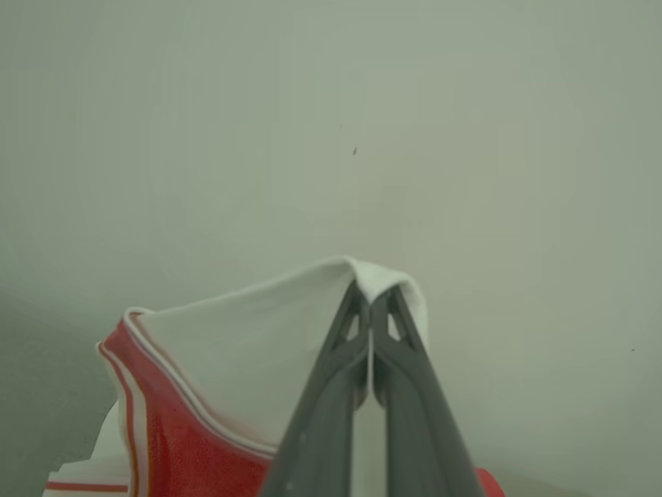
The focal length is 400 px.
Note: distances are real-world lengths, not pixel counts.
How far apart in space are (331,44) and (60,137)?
287 millimetres

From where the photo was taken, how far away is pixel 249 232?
0.47 meters

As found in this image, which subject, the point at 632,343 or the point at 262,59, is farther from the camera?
the point at 632,343

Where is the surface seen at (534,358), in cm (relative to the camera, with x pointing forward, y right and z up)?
(57.9, 30.4, -16.5)

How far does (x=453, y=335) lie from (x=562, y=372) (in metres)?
0.21

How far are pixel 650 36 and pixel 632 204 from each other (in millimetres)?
203

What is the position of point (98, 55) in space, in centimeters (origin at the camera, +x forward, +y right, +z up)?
(39.2, -21.9, 18.3)

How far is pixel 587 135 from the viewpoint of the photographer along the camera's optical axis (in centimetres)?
45.8

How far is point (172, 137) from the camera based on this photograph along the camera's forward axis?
0.42m

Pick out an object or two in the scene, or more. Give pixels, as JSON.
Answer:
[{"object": "garment", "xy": [186, 466]}]

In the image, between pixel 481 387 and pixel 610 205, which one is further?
pixel 481 387

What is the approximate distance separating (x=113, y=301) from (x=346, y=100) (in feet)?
1.16

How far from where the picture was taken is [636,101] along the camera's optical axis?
44.6cm

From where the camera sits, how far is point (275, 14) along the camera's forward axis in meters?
0.39

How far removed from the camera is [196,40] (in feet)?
1.29

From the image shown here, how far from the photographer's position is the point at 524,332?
55.8 cm

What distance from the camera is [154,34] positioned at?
389mm

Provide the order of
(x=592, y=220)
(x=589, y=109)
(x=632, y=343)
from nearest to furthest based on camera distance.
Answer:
(x=589, y=109)
(x=592, y=220)
(x=632, y=343)
